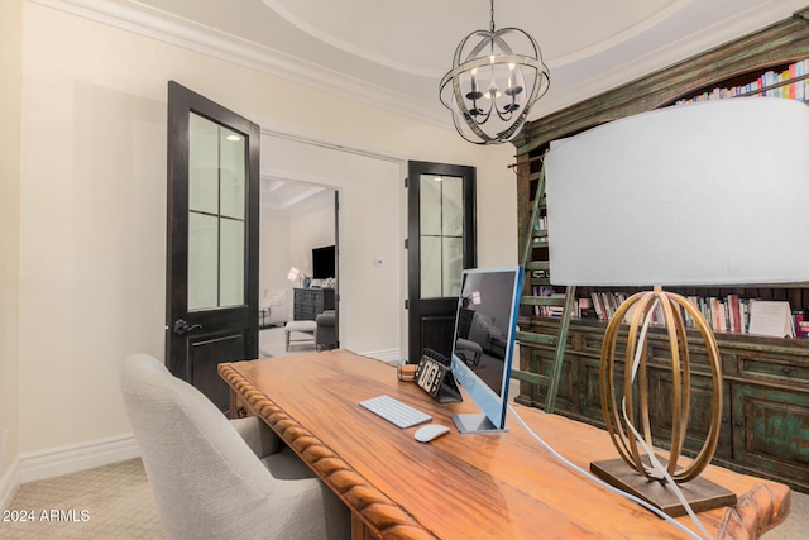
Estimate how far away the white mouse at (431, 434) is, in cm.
99.4
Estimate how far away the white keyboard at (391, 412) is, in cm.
117.6
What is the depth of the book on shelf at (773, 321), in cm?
211.5
